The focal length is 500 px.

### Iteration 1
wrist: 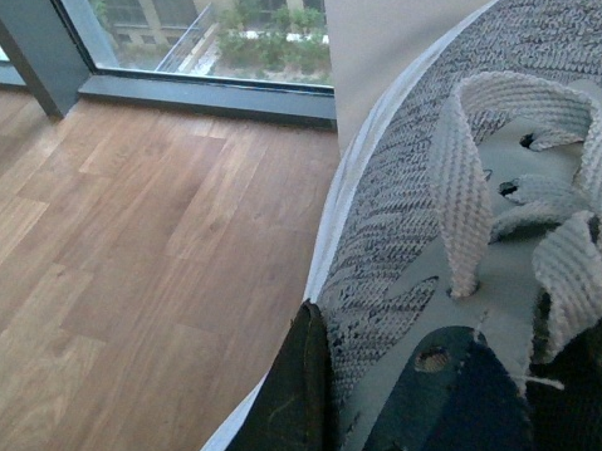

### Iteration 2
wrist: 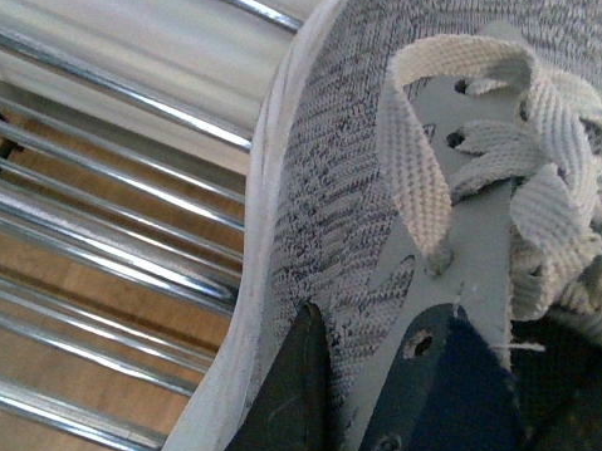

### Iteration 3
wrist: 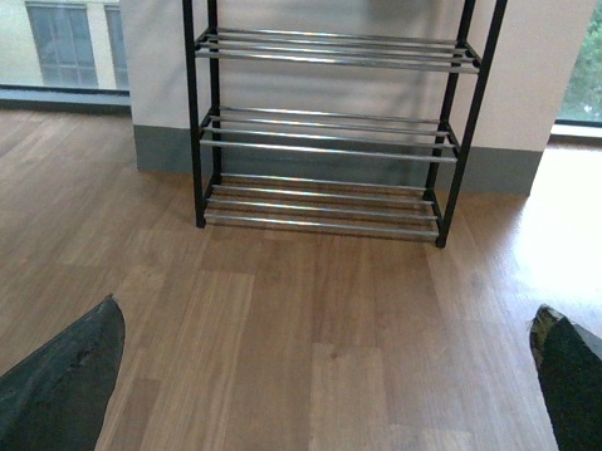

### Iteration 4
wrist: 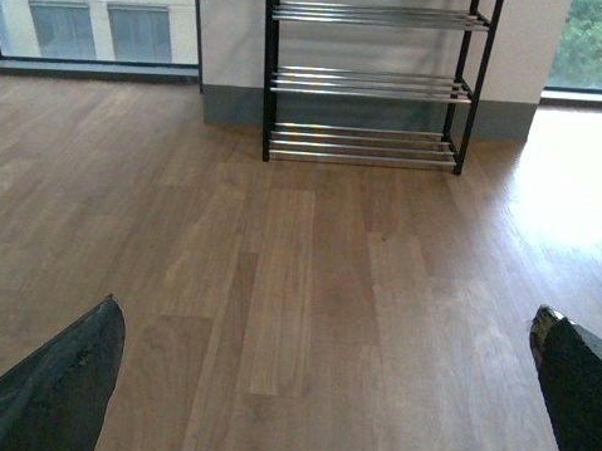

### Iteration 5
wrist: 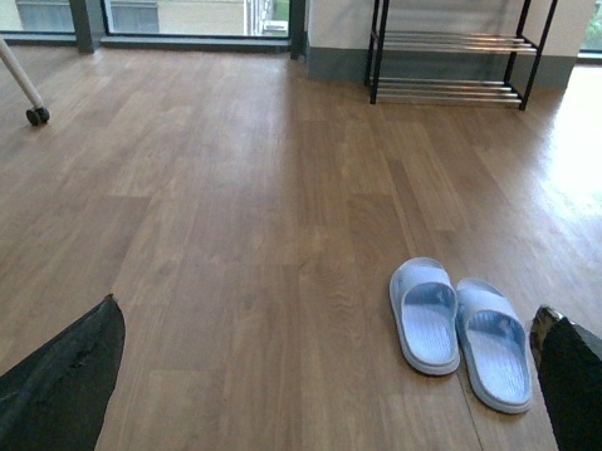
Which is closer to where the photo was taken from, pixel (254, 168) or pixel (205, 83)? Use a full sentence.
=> Out of pixel (254, 168) and pixel (205, 83), closest to the camera is pixel (254, 168).
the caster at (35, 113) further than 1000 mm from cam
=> yep
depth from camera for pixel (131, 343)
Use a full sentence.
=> From the viewpoint of this photo, pixel (131, 343) is 733 mm away.
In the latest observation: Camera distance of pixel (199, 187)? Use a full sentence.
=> The image puts pixel (199, 187) at a depth of 1127 mm.
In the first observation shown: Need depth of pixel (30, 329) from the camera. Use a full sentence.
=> Relative to the camera, pixel (30, 329) sits at a depth of 930 mm.
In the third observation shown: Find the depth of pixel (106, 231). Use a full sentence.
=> Pixel (106, 231) sits 980 mm from the camera.
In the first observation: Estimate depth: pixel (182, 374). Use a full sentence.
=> The camera depth at pixel (182, 374) is 828 mm.
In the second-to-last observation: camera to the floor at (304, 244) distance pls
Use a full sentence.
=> The camera sees the floor at (304, 244) at a depth of 967 mm.
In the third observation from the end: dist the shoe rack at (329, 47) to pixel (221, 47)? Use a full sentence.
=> In the real scene, the shoe rack at (329, 47) and pixel (221, 47) are separated by 216 mm, point to point.
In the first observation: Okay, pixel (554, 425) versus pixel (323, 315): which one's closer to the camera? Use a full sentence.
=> Pixel (554, 425) and pixel (323, 315) differ in depth, and the closer of them is pixel (554, 425).
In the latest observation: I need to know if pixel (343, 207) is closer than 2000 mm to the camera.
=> yep
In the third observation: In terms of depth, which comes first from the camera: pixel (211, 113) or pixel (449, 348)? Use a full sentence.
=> Of pixel (211, 113) and pixel (449, 348), the camera is closer to pixel (449, 348).
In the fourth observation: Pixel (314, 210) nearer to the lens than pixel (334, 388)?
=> nope
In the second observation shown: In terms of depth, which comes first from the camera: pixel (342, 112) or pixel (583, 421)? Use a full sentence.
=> Between pixel (342, 112) and pixel (583, 421), the one more in the foreground is pixel (583, 421).
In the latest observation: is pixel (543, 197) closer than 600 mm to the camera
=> nope
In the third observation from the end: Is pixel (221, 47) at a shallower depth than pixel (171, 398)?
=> nope
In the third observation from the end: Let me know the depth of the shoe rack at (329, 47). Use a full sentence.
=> The shoe rack at (329, 47) sits 997 mm from the camera.
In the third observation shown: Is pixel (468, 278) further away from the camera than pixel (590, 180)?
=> nope
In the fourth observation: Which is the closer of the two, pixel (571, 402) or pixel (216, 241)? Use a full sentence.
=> When pixel (571, 402) and pixel (216, 241) are compared by distance to the camera, the closer is pixel (571, 402).
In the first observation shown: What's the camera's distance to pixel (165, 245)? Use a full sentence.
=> Looking through the camera, pixel (165, 245) is about 1007 mm away.
